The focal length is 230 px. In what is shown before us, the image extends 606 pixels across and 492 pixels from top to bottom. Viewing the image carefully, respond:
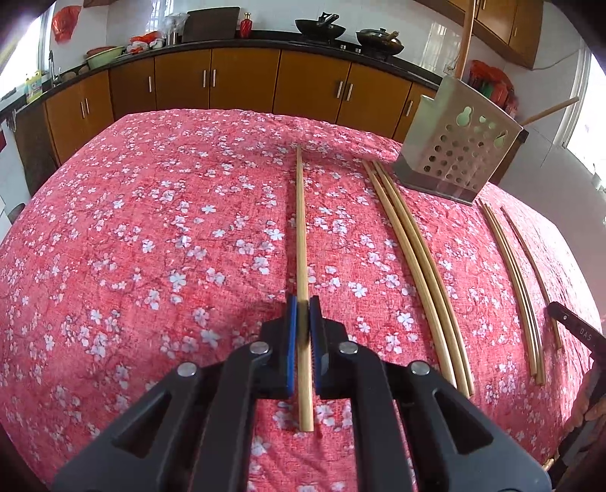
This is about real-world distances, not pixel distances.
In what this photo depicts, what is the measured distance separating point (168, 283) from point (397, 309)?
14.6 cm

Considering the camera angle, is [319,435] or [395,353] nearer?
[319,435]

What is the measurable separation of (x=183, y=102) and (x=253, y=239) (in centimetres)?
142.6

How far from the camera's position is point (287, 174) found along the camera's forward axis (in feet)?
0.716

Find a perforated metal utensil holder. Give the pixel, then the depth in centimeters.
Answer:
(463, 150), 20.3 centimeters

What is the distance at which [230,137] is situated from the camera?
0.254m

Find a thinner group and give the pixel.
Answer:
(511, 276)

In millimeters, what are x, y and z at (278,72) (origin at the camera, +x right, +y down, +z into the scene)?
(-126, -939, 987)

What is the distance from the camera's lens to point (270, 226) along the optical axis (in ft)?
0.549

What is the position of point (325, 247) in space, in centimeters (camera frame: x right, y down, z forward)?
(1.7, 0.0, 16.4)

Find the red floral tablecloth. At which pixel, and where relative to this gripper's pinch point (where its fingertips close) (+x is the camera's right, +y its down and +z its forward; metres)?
[150, 246], offset (-0.105, -0.035, 0.007)

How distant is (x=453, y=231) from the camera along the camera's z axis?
0.694ft

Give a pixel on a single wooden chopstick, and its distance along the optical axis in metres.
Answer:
(300, 227), 0.167 metres

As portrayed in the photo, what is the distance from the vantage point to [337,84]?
1.044m

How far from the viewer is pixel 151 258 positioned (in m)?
0.131

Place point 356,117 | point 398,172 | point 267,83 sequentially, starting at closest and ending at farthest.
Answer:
point 398,172 → point 267,83 → point 356,117

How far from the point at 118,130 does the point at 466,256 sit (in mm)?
503

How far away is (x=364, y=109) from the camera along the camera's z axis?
115.6 cm

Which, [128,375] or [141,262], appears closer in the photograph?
[128,375]

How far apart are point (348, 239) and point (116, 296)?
0.168 metres

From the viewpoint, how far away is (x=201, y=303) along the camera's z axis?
0.121m
